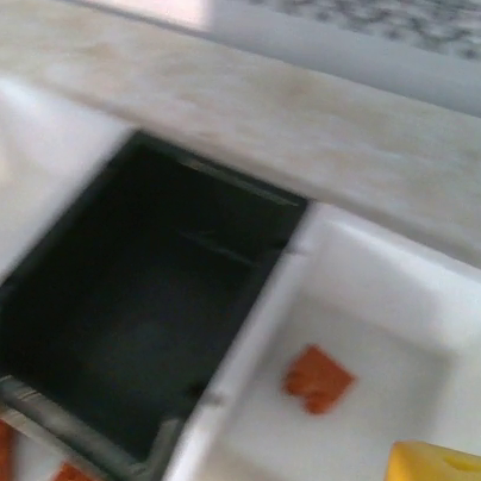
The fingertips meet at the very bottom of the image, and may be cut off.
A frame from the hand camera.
### Sideways, where's the black tray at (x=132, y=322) compared to the fingertips? Report lengths in mm. Use a full sentence.
The TCP must translate sideways to align with the black tray, by 30mm to the left.

### How far ahead of the fingertips, along the gripper's axis, is the black tray? Report lengths in mm. Use a full sentence.
The along-axis distance from the fingertips to the black tray works out to 201mm.

